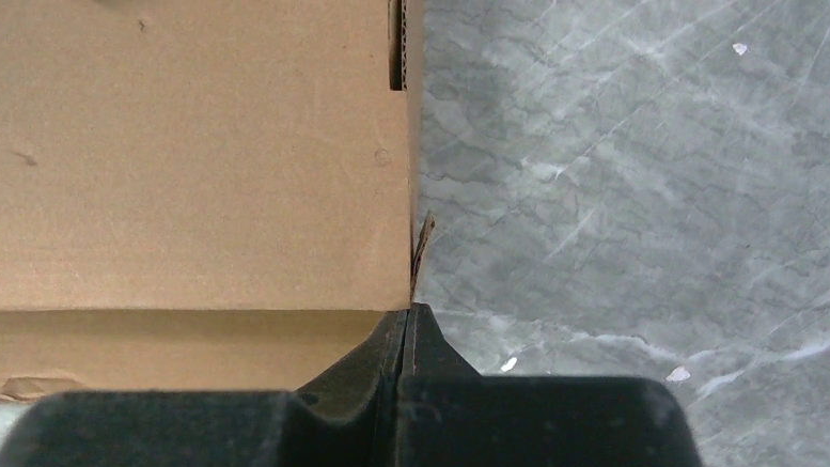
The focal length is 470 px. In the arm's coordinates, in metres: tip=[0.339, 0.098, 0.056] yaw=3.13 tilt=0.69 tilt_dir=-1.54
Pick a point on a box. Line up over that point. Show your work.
Box: at (192, 128)
Going straight down, the gripper lands at: (419, 279)
Offset right in the image ≈ -0.057 m
Offset up in the image ≈ 0.056 m
Image right, in the arm's axes = (cos(yaw), sin(yaw)) = (cos(3.13), sin(3.13)) = (-1.000, 0.012)
Image up, in the arm's axes = (-sin(yaw), cos(yaw)) = (-0.012, -1.000)
Move = offset right * image right + offset up * image up = -0.057 * (-1.000, 0.012) + 0.056 * (-0.012, -1.000) = (0.056, -0.057) m
Goal = tip + move = (0.339, 0.098) + (0.056, -0.057) = (0.395, 0.041) m
Length of the move = sqrt(0.056^2 + (-0.057)^2) = 0.080 m
Lined up before the move (within 0.02 m)? 0.080 >= 0.02, so no
